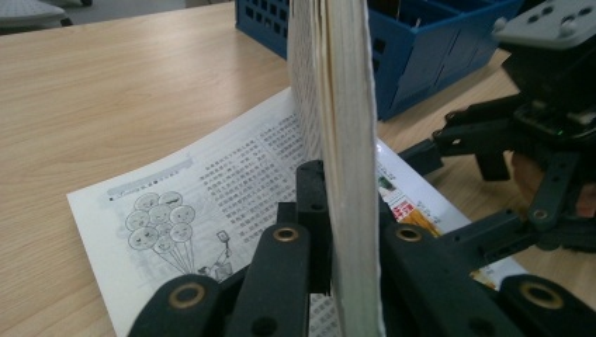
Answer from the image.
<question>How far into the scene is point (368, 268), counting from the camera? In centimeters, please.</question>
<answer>approx. 6.9 centimeters</answer>
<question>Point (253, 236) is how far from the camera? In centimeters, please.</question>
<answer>approx. 18.8 centimeters</answer>
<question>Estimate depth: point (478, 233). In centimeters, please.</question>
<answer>approx. 14.9 centimeters</answer>
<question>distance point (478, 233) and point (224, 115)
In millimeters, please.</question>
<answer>approx. 220 millimeters</answer>
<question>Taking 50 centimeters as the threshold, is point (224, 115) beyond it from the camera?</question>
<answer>no</answer>
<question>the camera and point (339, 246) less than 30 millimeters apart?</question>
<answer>no</answer>
